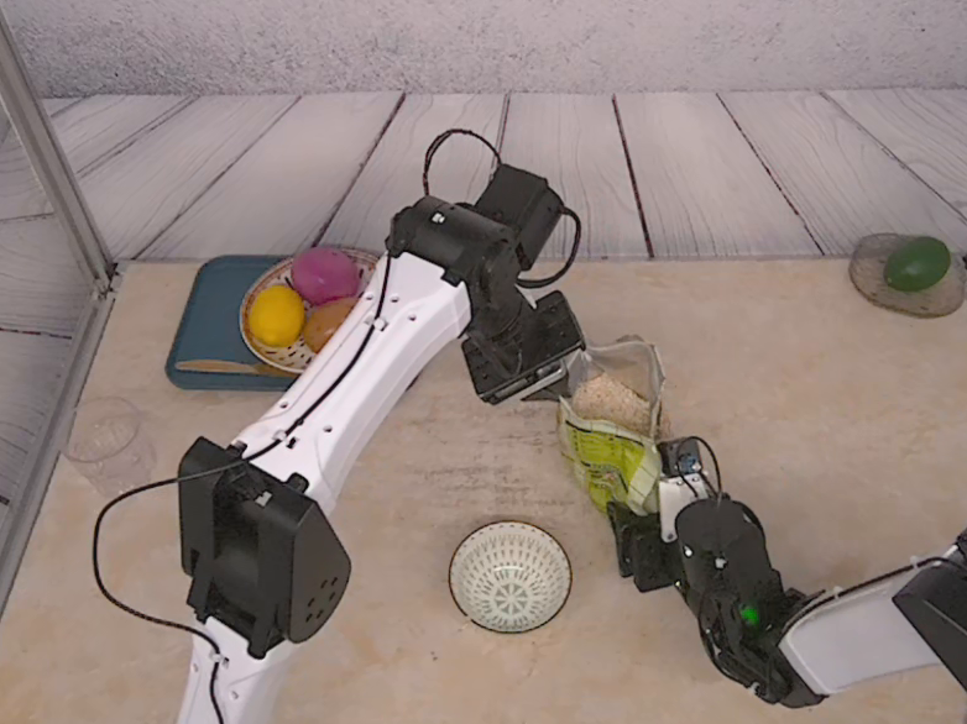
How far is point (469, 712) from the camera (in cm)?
86.6
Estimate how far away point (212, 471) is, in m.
0.550
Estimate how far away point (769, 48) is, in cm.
103.6
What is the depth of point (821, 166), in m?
1.160
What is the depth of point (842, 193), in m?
1.189
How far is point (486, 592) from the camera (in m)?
0.925
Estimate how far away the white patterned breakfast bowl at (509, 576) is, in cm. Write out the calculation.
Physical span: about 11.8 cm
Edge pixels: (466, 619), (552, 533)
Apparent span = sqrt((552 - 466)^2 + (619 - 533)^2) = 122 px
Focal length: about 930 px
Distance = focal length * physical span / apparent span = 930 * 11.8 / 122 = 90.0 cm
